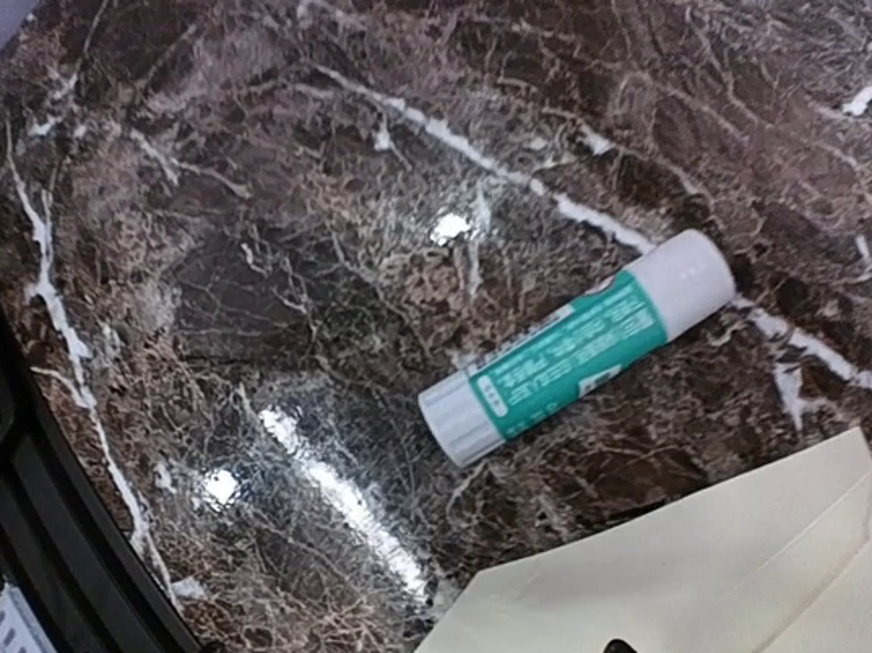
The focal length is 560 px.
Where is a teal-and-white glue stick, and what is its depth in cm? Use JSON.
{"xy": [666, 291], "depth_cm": 12.9}
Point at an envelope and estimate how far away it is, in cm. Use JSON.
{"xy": [778, 593], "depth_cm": 13.3}
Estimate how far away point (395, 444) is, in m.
0.17
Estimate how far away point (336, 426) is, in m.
0.17
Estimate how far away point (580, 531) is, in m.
0.15
